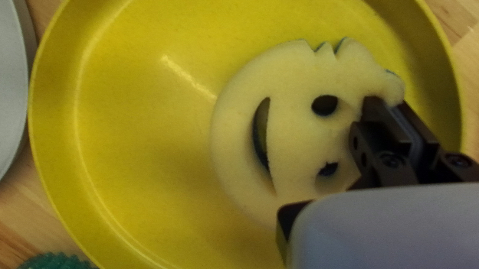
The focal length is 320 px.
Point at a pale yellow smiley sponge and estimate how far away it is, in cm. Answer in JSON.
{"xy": [295, 90], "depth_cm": 16.1}
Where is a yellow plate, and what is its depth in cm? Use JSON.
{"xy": [150, 111], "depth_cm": 20.7}
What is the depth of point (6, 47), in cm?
20.8
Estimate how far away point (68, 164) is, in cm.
21.7
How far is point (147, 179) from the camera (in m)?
0.221
